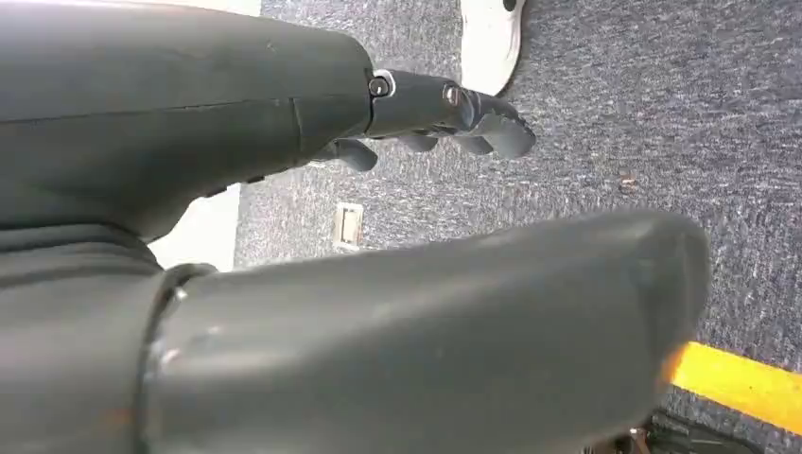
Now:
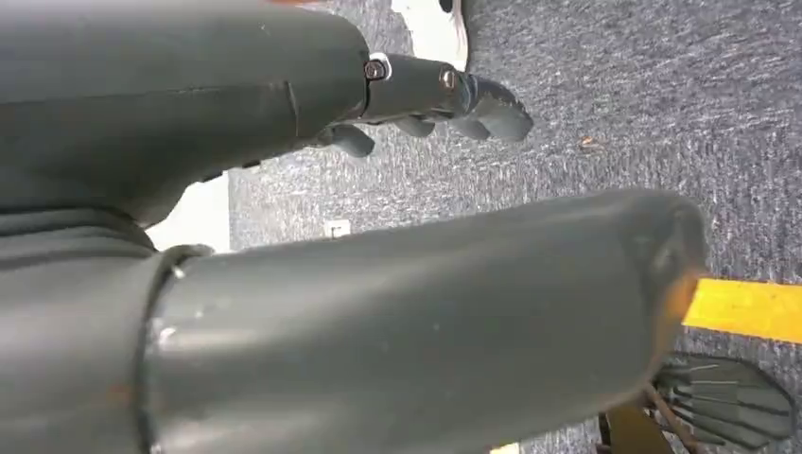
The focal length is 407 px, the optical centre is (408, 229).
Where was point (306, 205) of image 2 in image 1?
[320, 182]
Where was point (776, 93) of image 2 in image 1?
out of view
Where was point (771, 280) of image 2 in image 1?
[797, 370]
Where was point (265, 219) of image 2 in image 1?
[275, 187]
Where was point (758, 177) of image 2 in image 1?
out of view
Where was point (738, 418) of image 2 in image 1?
out of view
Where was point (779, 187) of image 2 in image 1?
out of view
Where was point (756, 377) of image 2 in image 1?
out of view
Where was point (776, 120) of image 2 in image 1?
out of view
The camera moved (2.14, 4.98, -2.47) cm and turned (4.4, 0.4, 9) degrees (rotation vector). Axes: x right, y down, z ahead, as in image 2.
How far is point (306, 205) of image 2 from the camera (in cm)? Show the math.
Same point in image 1: (320, 182)
Lens distortion: small
Without the rotation = (320, 182) rotated by (-4.4, -0.4, -9) degrees = (314, 228)
Parallax in y = 228 − 205 = 23 px
Pixels from centre = 228 − 229 = -1 px
Depth = (focal length × move down − pixels from centre × move ahead) ÷ parallax = (407 × 4.98 − (-1) × (-2.47)) ÷ 23 = (2026.86 − 2.47) ÷ 23 = 2024.39 ÷ 23 = 88.0 cm
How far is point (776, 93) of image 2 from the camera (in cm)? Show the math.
Same point in image 1: out of view, so can't triangulate
Estimated depth ≈ 37.2 cm
